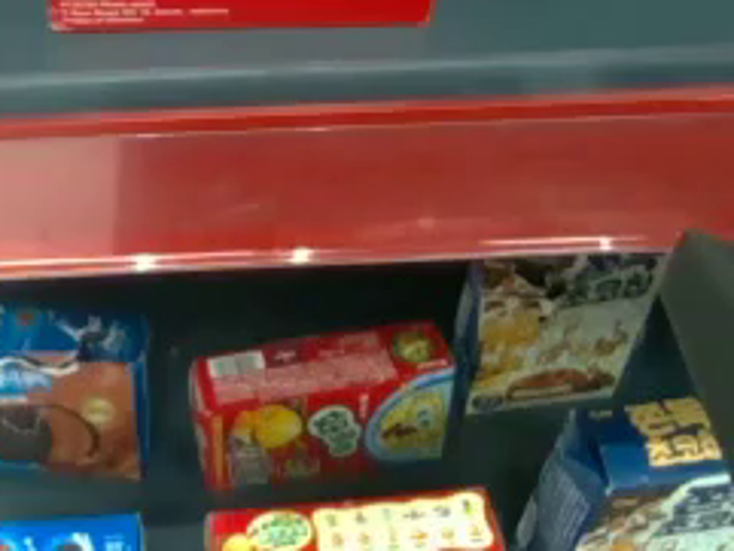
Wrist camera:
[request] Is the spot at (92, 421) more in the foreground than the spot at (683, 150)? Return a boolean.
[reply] False
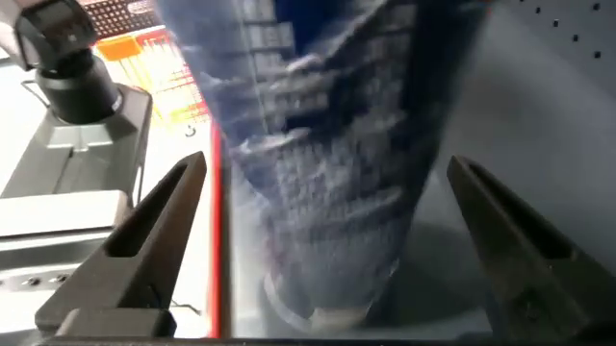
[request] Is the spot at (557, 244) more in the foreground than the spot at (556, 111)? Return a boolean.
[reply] True
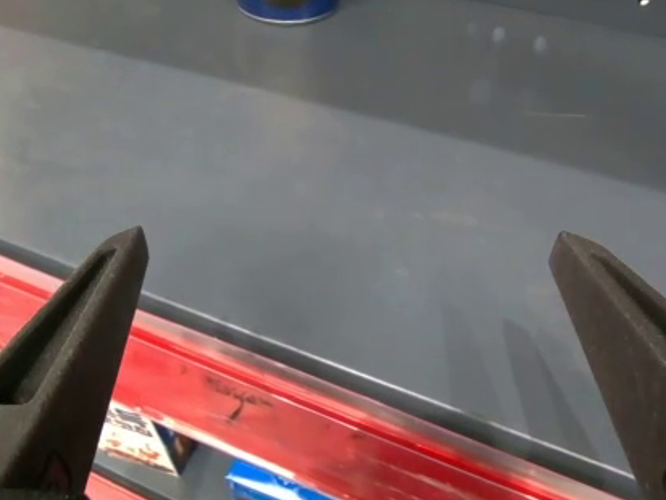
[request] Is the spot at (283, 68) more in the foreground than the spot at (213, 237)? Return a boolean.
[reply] False
